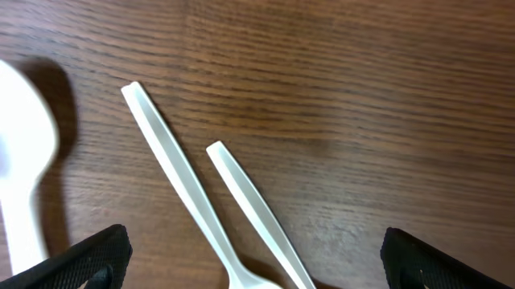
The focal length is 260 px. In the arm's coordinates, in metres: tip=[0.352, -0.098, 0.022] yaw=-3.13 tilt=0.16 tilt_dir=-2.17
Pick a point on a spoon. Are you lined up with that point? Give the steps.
Spoon: at (27, 123)
Where the gripper would land: (249, 197)
Gap right in the image ≈ -0.088 m
Gap up in the image ≈ 0.038 m
Image right, in the arm's axes = (cos(yaw), sin(yaw)) = (cos(-3.13), sin(-3.13)) = (-1.000, -0.012)
Image up, in the arm's axes = (-sin(yaw), cos(yaw)) = (0.012, -1.000)
Move = gap right · image right + gap up · image up = -0.088 · (-1.000, -0.012) + 0.038 · (0.012, -1.000) = (0.088, -0.037) m
Goal = tip + move = (0.352, -0.098) + (0.088, -0.037) = (0.440, -0.135) m
Length of the move = √(0.088² + (-0.037)²) = 0.095 m
Lined up (within 0.02 m)? 0.095 ≥ 0.02, so no
